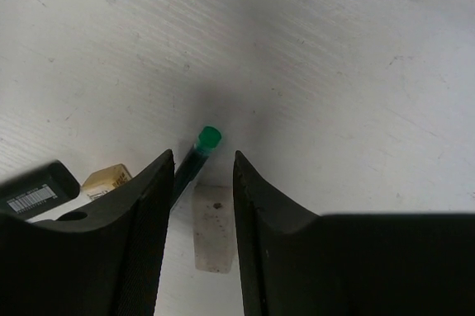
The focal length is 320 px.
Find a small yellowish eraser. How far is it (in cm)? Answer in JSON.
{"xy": [105, 180], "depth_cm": 16.3}
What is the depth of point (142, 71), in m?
0.144
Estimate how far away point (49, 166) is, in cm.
17.4
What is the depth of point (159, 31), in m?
0.133
